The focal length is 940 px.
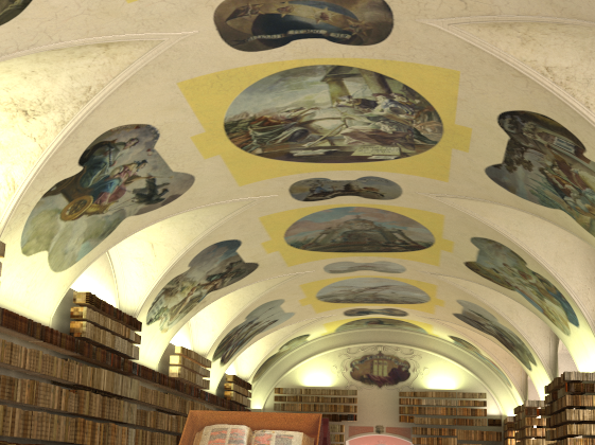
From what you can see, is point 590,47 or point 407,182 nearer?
point 590,47

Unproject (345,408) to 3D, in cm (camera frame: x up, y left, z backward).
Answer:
(-751, -191, -3787)

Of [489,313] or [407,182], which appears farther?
[489,313]

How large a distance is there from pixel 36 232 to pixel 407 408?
24456mm

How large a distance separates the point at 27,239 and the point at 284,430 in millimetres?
8860

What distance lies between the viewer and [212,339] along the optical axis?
29923mm

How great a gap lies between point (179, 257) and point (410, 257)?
7303 mm

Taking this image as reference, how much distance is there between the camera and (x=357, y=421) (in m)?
38.5

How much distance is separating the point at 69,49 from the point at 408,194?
31.7ft

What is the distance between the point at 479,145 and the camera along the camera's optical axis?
16.5 m

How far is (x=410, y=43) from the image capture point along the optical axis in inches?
529

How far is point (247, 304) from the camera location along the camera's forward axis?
29284mm

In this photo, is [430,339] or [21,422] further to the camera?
[430,339]

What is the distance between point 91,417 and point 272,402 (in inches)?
795

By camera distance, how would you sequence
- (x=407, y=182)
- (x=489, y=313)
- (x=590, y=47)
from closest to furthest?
(x=590, y=47)
(x=407, y=182)
(x=489, y=313)

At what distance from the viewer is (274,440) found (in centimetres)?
829

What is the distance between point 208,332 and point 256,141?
1363 centimetres

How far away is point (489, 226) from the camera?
68.1 ft

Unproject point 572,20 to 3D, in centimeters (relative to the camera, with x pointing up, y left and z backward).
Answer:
(235, -319, -1133)

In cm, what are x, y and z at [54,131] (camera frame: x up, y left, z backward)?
(140, 374, -1431)

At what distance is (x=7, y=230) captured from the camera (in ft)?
49.6

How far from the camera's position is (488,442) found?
3767cm

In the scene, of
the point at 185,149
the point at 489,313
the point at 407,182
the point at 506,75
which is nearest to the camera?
the point at 506,75
